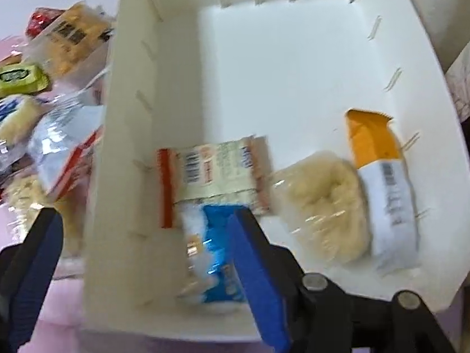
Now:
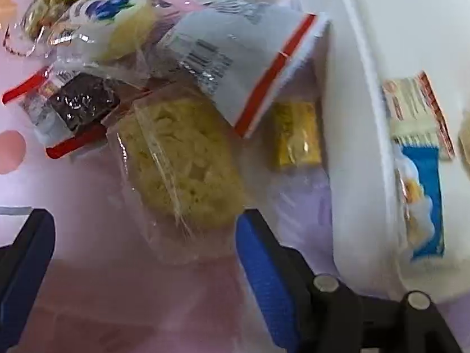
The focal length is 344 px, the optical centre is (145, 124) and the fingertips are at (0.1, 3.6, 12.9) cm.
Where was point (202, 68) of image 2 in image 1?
[35, 158]
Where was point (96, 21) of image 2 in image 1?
out of view
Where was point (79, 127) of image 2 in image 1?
out of view
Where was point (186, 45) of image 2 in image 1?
[33, 141]
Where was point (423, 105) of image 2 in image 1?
[239, 166]
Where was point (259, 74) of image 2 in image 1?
[64, 162]
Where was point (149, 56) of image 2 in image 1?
[22, 146]
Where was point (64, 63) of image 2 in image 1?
out of view
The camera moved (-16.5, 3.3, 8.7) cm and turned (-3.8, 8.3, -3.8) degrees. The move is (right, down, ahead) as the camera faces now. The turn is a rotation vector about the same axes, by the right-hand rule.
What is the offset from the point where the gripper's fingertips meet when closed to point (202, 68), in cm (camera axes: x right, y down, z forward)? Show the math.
In image 1: (35, 158)
Lens distortion: small
Without the rotation = (35, 158) rotated by (3.8, -8.3, 3.8) degrees = (-24, 127)
Shift in x = -24 − 202 = -226 px
Pixels from centre = -24 − 145 = -169 px
Depth = (focal length × move right − pixels from centre × move ahead) / shift = (344 × (-16.5) − (-169) × 8.7) / (-226) = (-5676 − (-1470.3)) / (-226) = -4205.7 / (-226) = 18.6 cm
Right of the camera = (x − centre x) × depth / focal length = (202 − 145) × 18.6 / 344 = 3.1 cm
Down from the camera = (y − centre y) × depth / focal length = (68 − 124) × 18.6 / 344 = -3.0 cm
Offset = (right, down, depth) − fingertips = (3.1, -3.0, 18.6) − (0.1, 3.6, 12.9) = (3.0, -6.6, 5.7) cm
Between the fingers? no
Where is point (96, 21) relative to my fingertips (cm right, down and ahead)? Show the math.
In image 1: out of view, so can't triangulate
Depth by eye ≈ 21.0 cm
Right of the camera ≈ -3.1 cm
Down from the camera ≈ -6.5 cm
Offset = (right, down, depth) − fingertips = (-3.1, -6.5, 21.0) − (0.1, 3.6, 12.9) = (-3.2, -10.1, 8.1) cm
Between the fingers? no
